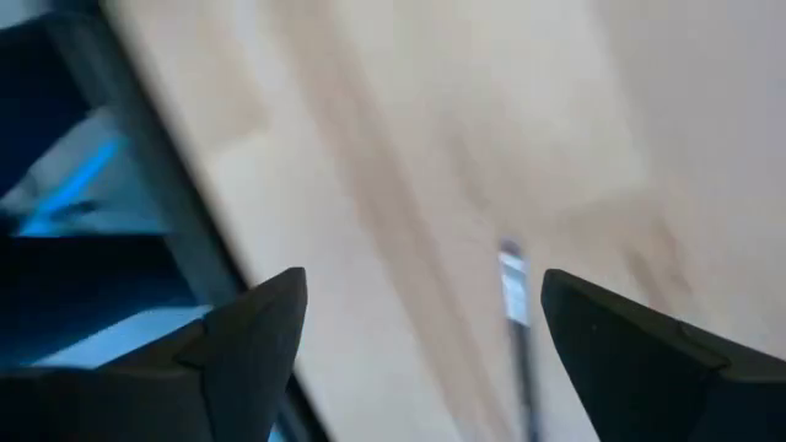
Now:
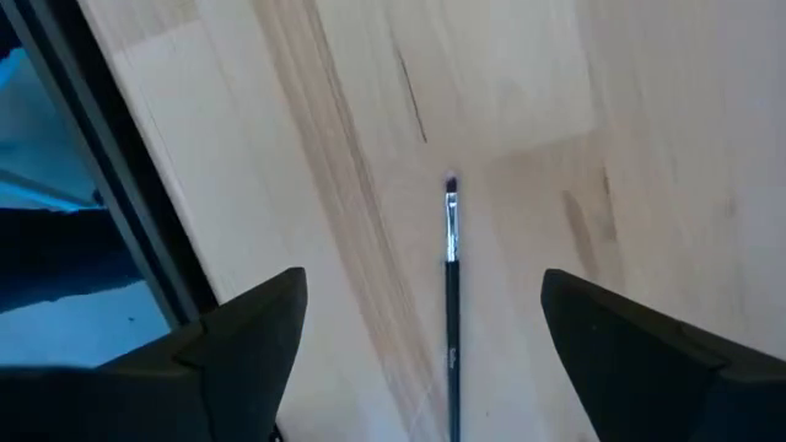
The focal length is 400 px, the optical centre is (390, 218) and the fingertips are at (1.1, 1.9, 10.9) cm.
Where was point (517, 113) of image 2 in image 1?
[567, 172]
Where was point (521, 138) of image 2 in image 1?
[575, 195]
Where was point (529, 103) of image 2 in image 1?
[578, 162]
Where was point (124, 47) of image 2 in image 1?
[210, 156]
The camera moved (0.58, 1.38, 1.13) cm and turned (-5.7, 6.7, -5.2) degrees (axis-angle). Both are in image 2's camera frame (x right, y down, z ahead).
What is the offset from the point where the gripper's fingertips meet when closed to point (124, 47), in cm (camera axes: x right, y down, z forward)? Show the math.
Match in image 1: (210, 156)
Lens distortion: small
Corrected for the turn = (210, 156) rotated by (5.7, -6.7, 5.2) degrees = (154, 89)
Shift in y = 89 − 47 = 42 px
Pixels from centre = 89 − 218 = -129 px
Depth = (focal length × move down − pixels from centre × move ahead) ÷ shift = (400 × 1.38 − (-129) × 1.13) ÷ 42 = (552 − (-145.77)) ÷ 42 = 697.77 ÷ 42 = 16.6 cm
Right of the camera ≈ -11.2 cm
Down from the camera ≈ -7.2 cm
Offset = (right, down, depth) − fingertips = (-11.2, -7.2, 16.6) − (1.1, 1.9, 10.9) = (-12.3, -9.1, 5.7) cm
Is that point where the fingertips would close? no
